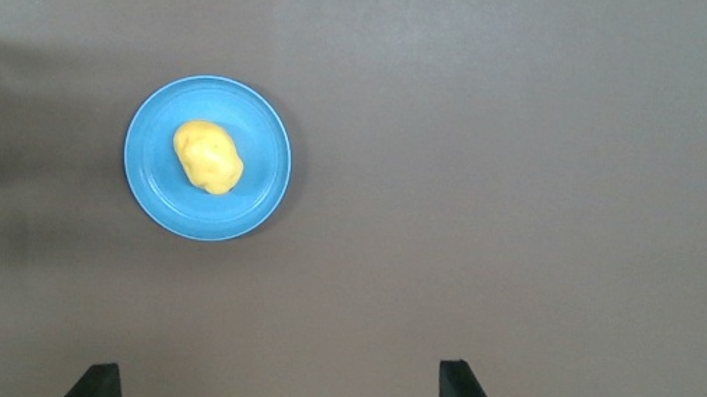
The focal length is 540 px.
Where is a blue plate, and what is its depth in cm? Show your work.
Pixel: (187, 210)
Edge pixels: (125, 157), (289, 157)
Span in the image = 289 - 125 = 164 px
True span: about 19.8 cm
Distance from the camera = focal length * true span / span in the image = 540 * 19.8 / 164 = 65.2 cm
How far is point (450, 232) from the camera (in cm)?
68.5
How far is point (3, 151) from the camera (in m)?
0.668
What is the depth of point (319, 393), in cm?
72.1
